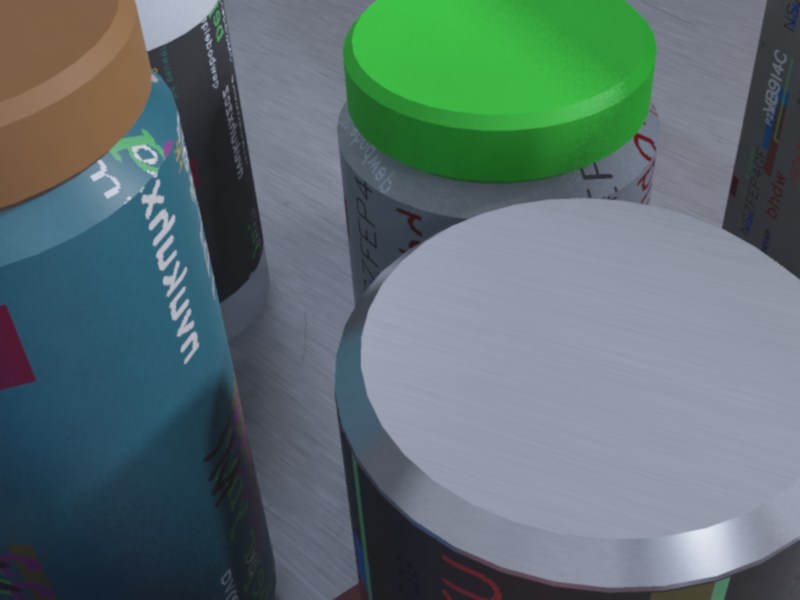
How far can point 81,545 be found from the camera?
0.183m

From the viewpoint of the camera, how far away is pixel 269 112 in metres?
0.403

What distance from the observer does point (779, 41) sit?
0.820 feet

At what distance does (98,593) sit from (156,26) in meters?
0.126

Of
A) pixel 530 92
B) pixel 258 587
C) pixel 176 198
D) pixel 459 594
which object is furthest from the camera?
pixel 258 587

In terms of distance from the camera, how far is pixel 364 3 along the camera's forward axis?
0.461 meters

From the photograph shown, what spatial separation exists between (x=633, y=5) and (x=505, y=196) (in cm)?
28.0

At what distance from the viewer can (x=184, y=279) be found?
0.171m

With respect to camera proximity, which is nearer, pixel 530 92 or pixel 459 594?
pixel 459 594

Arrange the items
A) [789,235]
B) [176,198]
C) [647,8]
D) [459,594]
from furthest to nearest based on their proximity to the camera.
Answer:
[647,8] → [789,235] → [176,198] → [459,594]

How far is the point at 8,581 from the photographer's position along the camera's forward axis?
188 mm

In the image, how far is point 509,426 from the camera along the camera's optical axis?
0.467ft

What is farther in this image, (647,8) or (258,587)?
(647,8)

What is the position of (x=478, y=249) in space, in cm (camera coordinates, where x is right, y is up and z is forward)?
(1.2, 0.8, 16.9)

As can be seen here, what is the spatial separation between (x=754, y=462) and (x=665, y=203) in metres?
0.226

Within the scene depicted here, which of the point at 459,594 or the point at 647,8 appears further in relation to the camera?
the point at 647,8

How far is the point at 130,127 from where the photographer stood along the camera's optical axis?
0.152 meters

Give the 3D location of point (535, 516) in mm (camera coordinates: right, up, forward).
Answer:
(16, -26, 132)

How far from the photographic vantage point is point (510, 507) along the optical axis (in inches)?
5.23

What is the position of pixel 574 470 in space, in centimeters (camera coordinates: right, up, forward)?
(2.2, -2.1, 13.6)

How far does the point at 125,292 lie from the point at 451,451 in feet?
0.177

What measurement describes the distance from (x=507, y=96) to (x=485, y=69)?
0.010 metres
